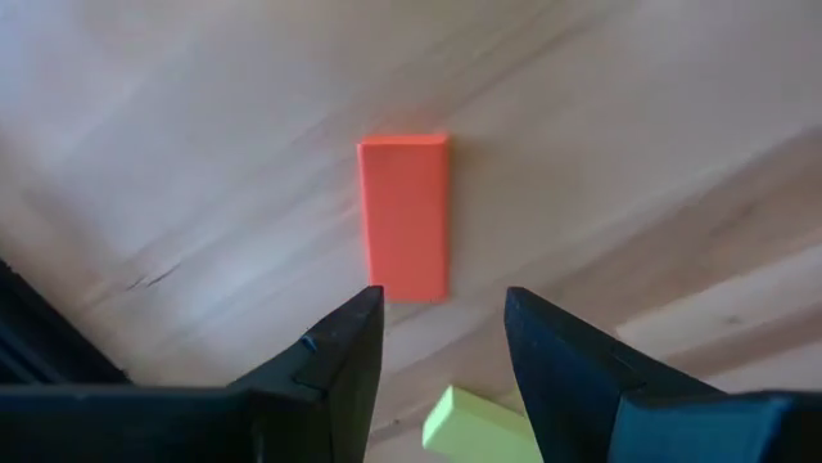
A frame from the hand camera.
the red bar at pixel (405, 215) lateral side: Left.
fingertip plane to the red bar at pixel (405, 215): 4.5 cm.
